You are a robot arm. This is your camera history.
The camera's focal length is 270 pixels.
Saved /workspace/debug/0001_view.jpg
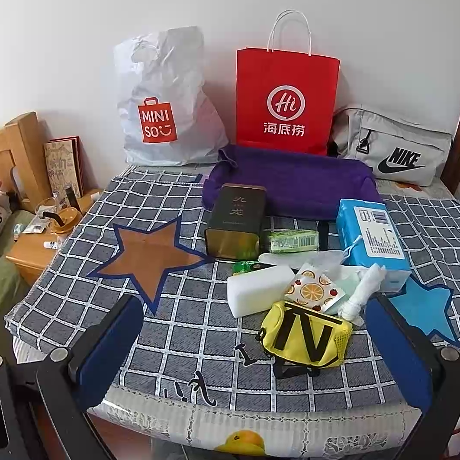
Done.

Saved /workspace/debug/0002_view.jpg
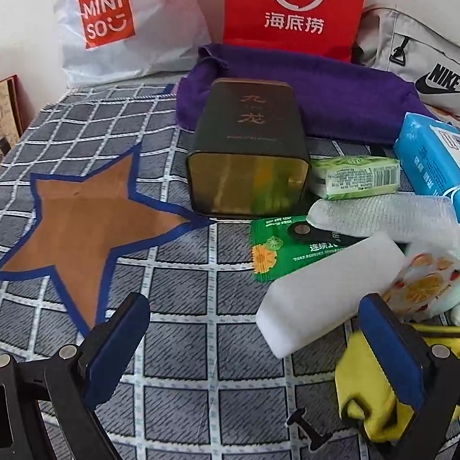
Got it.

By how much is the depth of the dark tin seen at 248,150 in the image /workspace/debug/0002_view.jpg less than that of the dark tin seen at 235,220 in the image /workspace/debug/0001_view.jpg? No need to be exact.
22 cm.

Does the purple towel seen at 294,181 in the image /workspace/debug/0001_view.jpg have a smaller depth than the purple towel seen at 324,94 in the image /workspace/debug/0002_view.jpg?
Nope.

